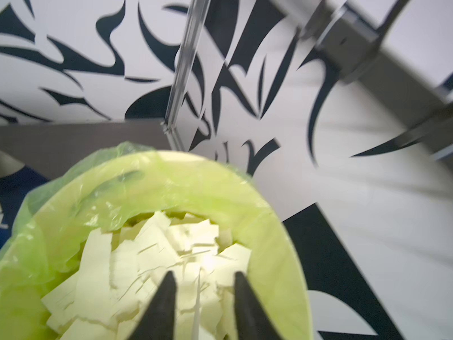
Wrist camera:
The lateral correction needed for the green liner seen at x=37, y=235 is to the left.
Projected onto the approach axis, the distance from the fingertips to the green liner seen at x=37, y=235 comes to 4.9 cm.
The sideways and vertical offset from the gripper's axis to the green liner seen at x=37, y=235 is 13.8 cm to the left and 2.1 cm down.
